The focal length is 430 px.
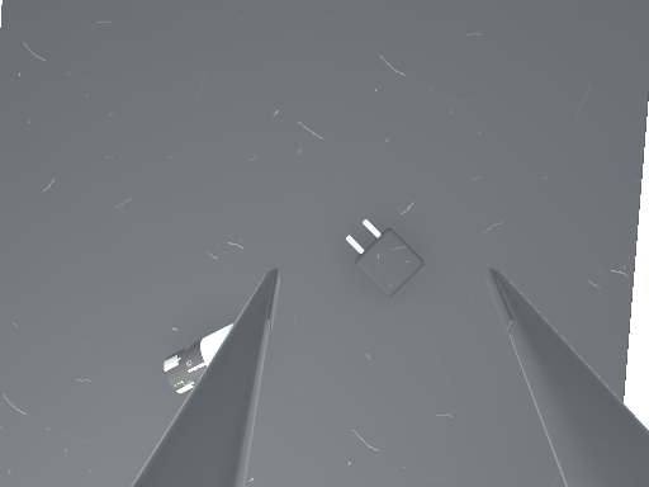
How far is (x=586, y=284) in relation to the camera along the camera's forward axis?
346 millimetres

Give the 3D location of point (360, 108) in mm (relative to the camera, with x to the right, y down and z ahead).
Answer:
(30, -113, 357)

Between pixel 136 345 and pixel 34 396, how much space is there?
10.6 cm

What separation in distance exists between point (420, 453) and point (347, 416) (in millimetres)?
67

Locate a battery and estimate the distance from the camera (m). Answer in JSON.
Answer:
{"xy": [193, 360], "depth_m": 0.337}

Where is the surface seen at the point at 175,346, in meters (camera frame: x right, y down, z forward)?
(-0.130, 0.090, 0.372)

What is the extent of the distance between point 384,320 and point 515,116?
19.9 centimetres

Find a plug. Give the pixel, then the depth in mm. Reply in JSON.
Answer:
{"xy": [387, 260], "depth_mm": 340}

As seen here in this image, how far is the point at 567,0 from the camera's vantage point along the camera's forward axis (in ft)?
1.13

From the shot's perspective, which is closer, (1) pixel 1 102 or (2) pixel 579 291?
(2) pixel 579 291

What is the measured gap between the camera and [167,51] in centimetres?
36.9

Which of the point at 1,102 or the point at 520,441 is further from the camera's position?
the point at 1,102

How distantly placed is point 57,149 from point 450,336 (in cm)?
37.8

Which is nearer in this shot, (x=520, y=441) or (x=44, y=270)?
(x=520, y=441)

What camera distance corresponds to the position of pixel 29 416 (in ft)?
1.25

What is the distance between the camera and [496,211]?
1.149 ft

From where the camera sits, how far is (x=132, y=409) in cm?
37.5

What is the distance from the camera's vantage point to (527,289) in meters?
0.35

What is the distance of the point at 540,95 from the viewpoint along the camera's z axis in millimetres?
346
